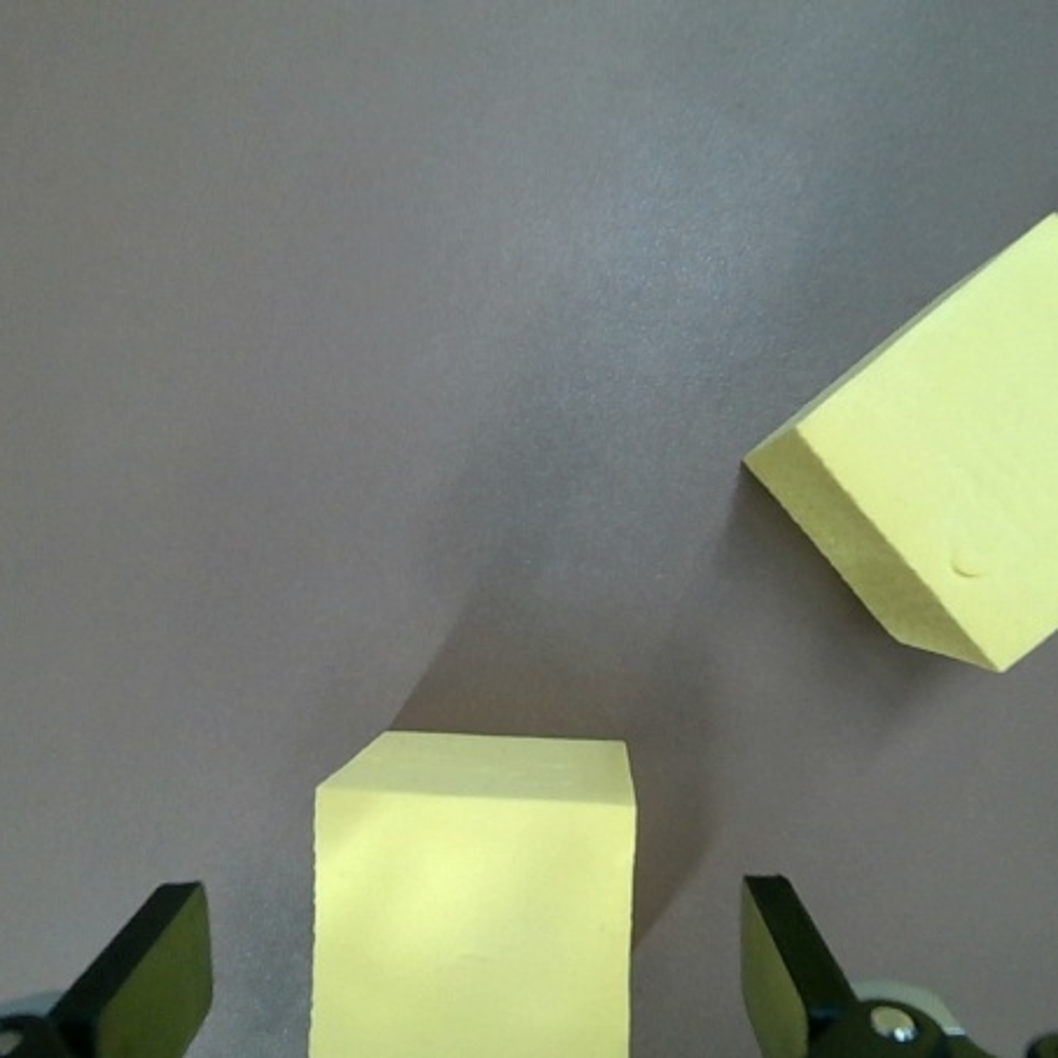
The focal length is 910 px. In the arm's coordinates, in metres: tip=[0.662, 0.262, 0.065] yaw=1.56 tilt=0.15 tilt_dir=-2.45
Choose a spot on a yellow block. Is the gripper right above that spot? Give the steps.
Yellow block: pixel (1026, 442)
Where the gripper would land: (476, 893)
Error right in the image ≈ 0.101 m
Error up in the image ≈ 0.081 m
Image right, in the arm's axes = (cos(yaw), sin(yaw)) = (cos(1.56), sin(1.56)) = (0.011, 1.000)
Image up, in the arm's axes = (-sin(yaw), cos(yaw)) = (-1.000, 0.011)
Move = error right * image right + error up * image up = 0.101 * (0.011, 1.000) + 0.081 * (-1.000, 0.011) = (-0.080, 0.102) m
New position = tip + move = (0.662, 0.262) + (-0.080, 0.102) = (0.582, 0.364) m
Length of the move = sqrt((-0.080)^2 + 0.102^2) = 0.130 m
Lined up (within 0.02 m)? 0.130 >= 0.02, so no
